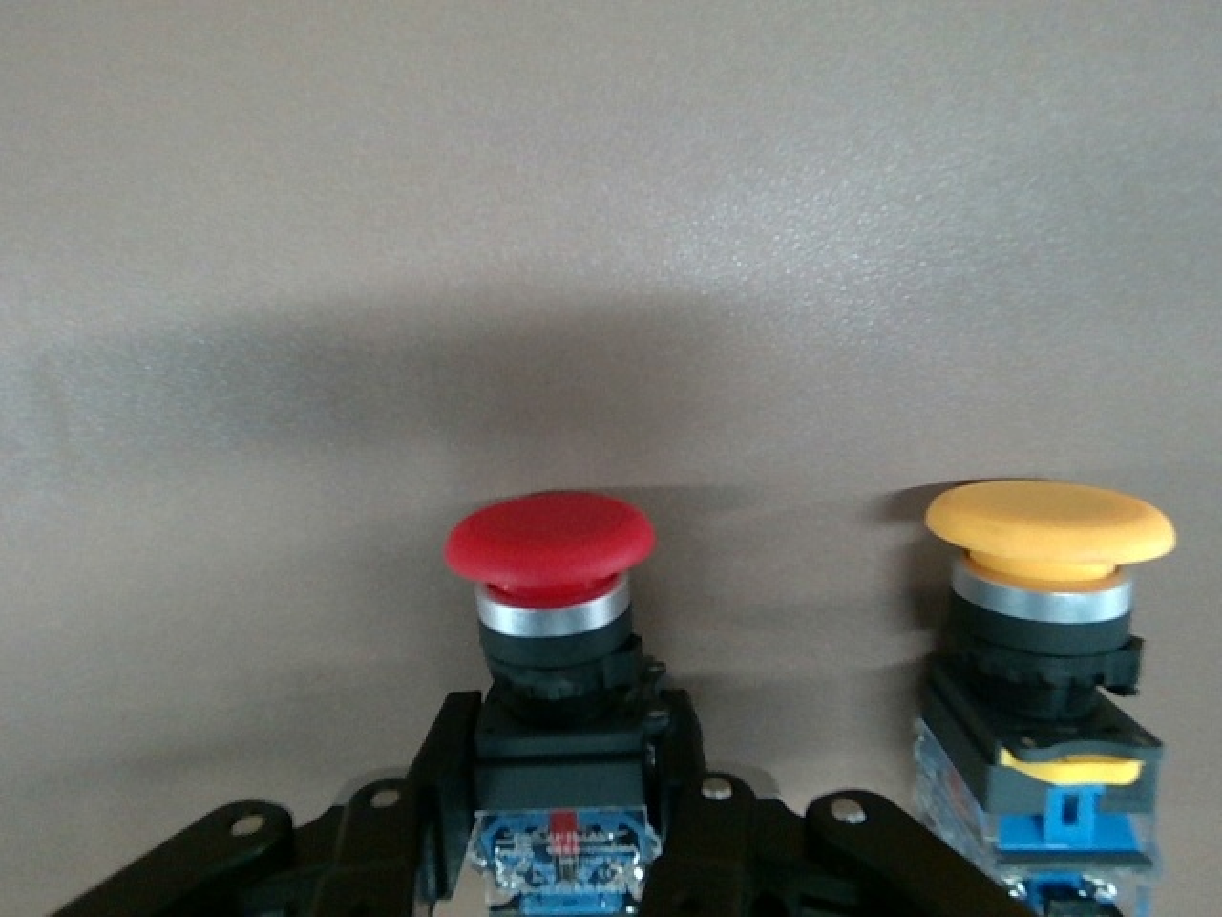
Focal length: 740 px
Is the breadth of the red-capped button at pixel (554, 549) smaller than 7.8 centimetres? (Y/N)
Y

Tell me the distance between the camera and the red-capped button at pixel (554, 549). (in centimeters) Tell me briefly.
13.2 centimetres, roughly.

